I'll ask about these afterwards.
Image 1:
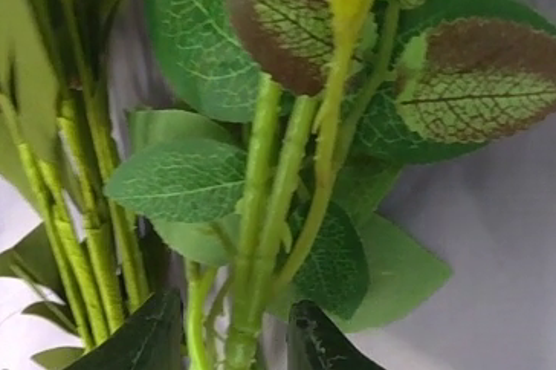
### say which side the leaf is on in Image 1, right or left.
left

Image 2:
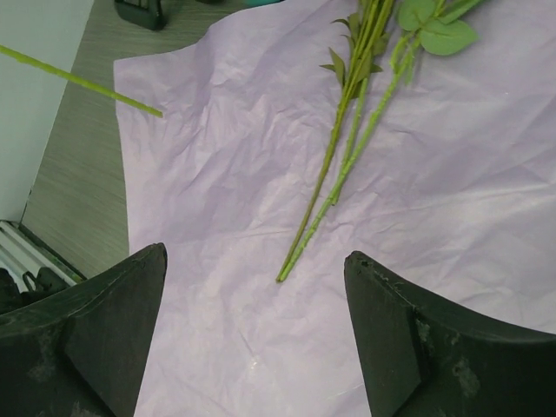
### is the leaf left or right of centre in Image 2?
right

